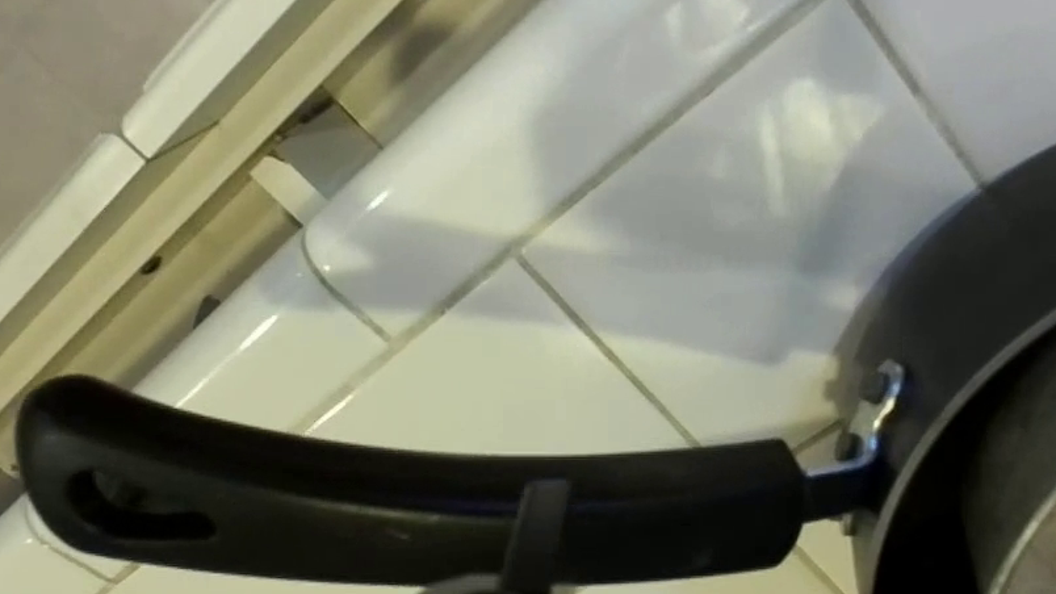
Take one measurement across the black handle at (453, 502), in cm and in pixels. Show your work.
Physical span ≈ 15.4 cm
Endpoints: (19, 462), (797, 534)
Span in pixels = √((797 − 19)² + (534 − 462)²) = 781 px
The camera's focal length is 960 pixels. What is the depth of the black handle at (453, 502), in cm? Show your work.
Distance = focal length × physical span / span in pixels = 960 × 15.4 / 781 = 18.9 cm
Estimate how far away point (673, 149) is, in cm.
25.8
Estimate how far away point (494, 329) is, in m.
0.290
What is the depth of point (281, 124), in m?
0.371
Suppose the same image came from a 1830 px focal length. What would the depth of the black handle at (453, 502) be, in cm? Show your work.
Distance = focal length × physical span / span in pixels = 1830 × 15.4 / 781 = 36.1 cm
